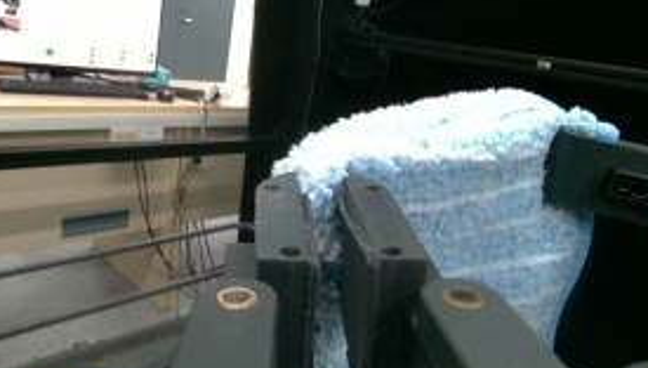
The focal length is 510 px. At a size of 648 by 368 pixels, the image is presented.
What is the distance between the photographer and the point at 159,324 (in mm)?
1707

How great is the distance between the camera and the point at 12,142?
121.5cm

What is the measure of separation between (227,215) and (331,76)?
676mm

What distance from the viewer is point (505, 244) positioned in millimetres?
176

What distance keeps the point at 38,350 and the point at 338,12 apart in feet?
4.343

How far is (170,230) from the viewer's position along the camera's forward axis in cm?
170.9

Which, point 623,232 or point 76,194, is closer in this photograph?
point 623,232

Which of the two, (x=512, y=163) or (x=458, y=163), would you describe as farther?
(x=512, y=163)

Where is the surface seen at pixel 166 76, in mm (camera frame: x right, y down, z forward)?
(-617, -418, 1942)

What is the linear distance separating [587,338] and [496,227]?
45.90 inches

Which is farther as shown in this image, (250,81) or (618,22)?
(250,81)

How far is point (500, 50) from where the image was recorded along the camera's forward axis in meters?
1.212

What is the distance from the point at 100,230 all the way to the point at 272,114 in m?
0.646

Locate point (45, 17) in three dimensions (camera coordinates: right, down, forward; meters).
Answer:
(-0.870, -0.522, 1.512)

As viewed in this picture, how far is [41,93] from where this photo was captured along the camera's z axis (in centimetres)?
141.0

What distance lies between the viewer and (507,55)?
1198 mm

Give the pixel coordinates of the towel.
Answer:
[472,178]

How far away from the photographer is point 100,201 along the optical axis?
4.913 ft
